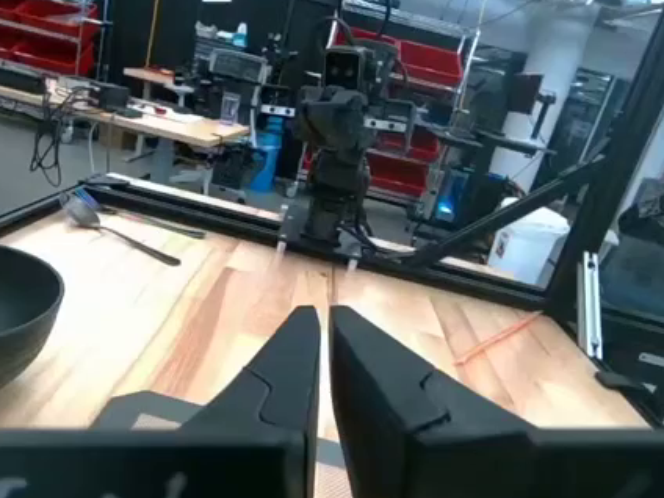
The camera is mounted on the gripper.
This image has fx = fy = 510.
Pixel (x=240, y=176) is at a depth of 2.8 m.
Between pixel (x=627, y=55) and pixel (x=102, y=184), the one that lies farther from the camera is pixel (x=627, y=55).
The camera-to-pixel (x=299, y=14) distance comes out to 4.8 m.
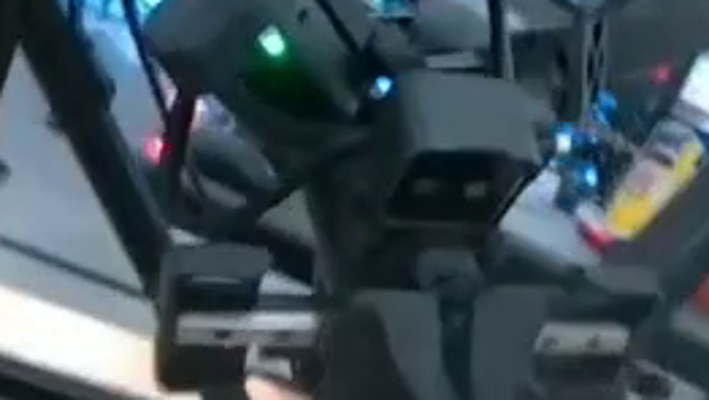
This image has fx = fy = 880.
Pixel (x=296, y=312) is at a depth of 0.3 m.
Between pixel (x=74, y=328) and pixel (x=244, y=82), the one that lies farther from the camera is pixel (x=74, y=328).
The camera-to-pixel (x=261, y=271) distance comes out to 0.3 m.
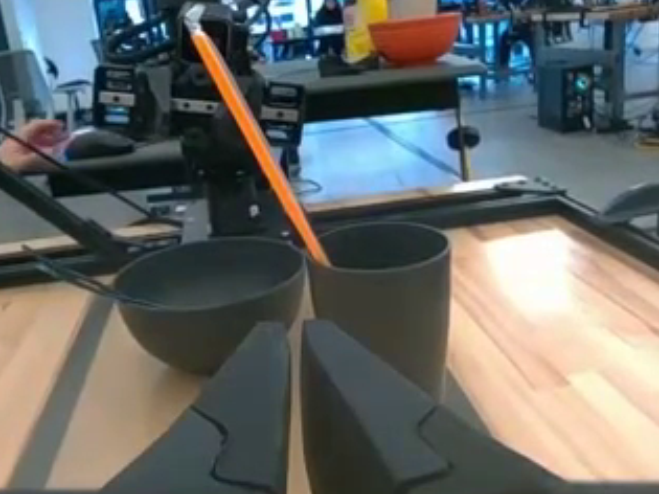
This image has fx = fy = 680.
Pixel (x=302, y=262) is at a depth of 0.5 m.
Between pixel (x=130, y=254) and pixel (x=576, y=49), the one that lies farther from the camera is pixel (x=576, y=49).
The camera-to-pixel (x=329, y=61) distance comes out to 1.2 m.
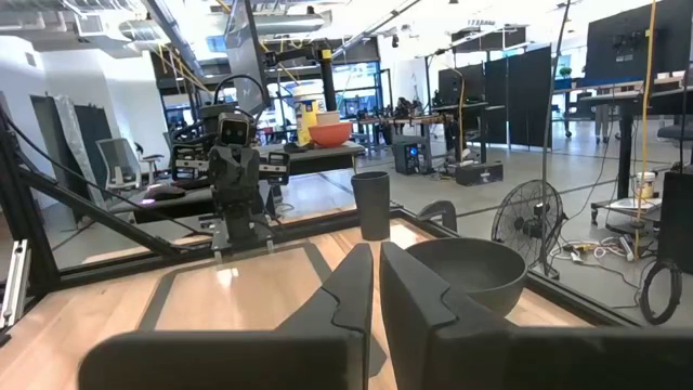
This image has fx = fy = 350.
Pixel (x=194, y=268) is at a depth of 0.7 m.
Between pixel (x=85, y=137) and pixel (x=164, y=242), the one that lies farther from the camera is pixel (x=85, y=137).
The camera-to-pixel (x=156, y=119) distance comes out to 5.2 m.
